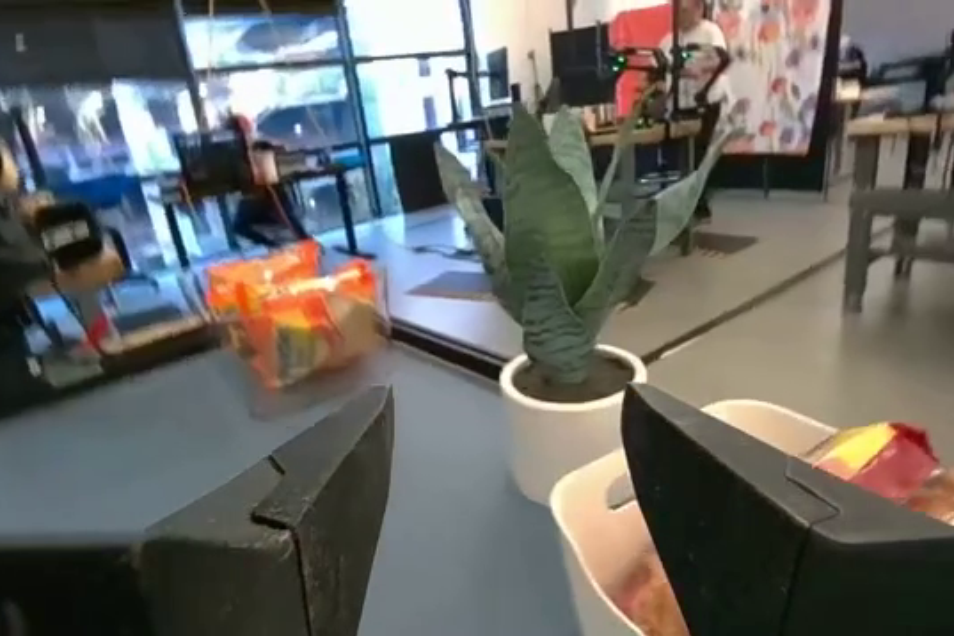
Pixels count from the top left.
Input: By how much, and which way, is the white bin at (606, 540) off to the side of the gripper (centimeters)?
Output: Looks like 5.7 centimeters to the right.
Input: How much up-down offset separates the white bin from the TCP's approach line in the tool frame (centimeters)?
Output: Moving 14.4 centimeters down aligns it.
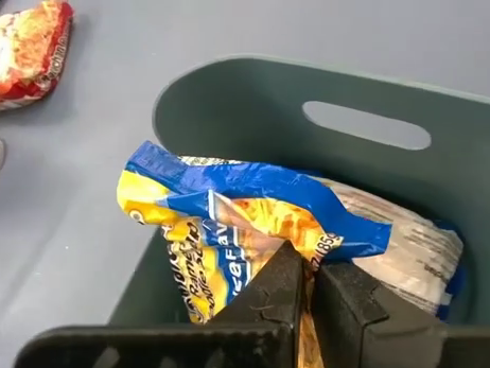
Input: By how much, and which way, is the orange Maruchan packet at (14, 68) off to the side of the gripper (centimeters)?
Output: Looks like 26.9 centimeters to the left.
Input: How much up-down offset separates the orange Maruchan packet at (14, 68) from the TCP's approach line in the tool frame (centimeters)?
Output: Moving 5.8 centimeters up aligns it.
